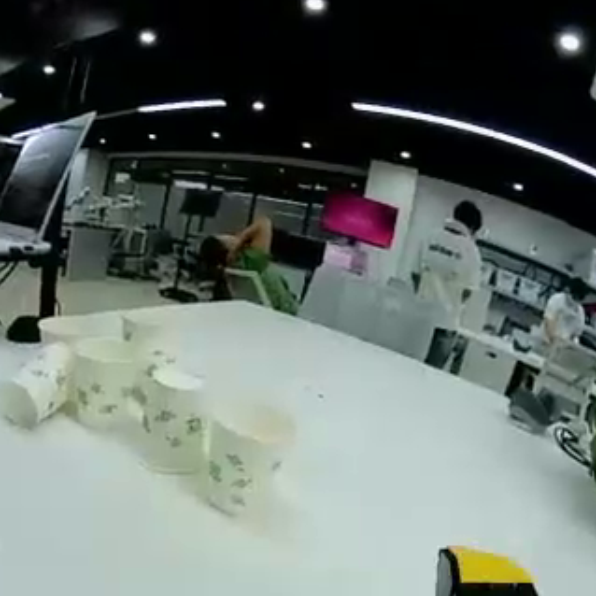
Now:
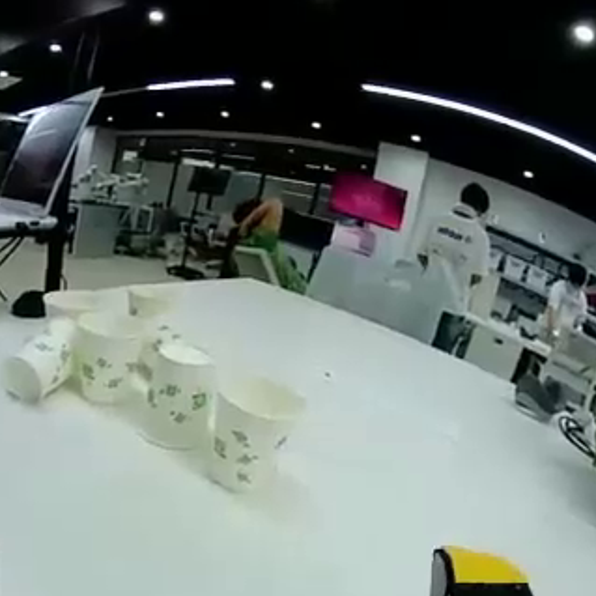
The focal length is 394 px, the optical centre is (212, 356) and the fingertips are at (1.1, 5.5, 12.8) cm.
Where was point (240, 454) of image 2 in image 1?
[235, 478]
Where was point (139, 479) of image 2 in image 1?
[135, 503]
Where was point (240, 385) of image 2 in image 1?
[234, 409]
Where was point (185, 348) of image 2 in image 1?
[179, 373]
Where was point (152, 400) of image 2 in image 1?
[146, 425]
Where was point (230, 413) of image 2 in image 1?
[224, 437]
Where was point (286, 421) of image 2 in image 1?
[280, 443]
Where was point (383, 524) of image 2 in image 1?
[379, 541]
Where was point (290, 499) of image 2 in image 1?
[286, 521]
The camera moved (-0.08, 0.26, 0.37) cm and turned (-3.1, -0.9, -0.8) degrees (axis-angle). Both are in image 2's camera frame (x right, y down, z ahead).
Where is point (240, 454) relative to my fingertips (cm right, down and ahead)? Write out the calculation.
Match in image 1: (235, 478)
Lens distortion: small
With the camera's turn undone = (235, 478) rotated by (3.1, 0.9, 0.8) degrees = (239, 455)
Shift in x = 239 - 240 = -1 px, too small to triangulate
Depth by eye ≈ 30.5 cm
Right of the camera ≈ 2.2 cm
Down from the camera ≈ 7.8 cm
From the fingertips = (right, down, depth) - fingertips = (2.2, 7.8, 30.5) - (1.1, 5.5, 12.8) = (1.1, 2.3, 17.7) cm
Would closing now pinch that exact spot? no
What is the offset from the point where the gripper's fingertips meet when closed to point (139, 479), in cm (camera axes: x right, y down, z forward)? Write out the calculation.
Match in image 1: (135, 503)
Lens distortion: small
With the camera's turn undone = (135, 503) rotated by (3.1, 0.9, 0.8) degrees = (141, 478)
Shift in x = 141 - 139 = 2 px, too small to triangulate
Depth by eye ≈ 31.3 cm
Right of the camera ≈ -6.1 cm
Down from the camera ≈ 10.3 cm
From the fingertips = (right, down, depth) - fingertips = (-6.1, 10.3, 31.3) - (1.1, 5.5, 12.8) = (-7.2, 4.8, 18.5) cm
Would closing now pinch that exact spot? no
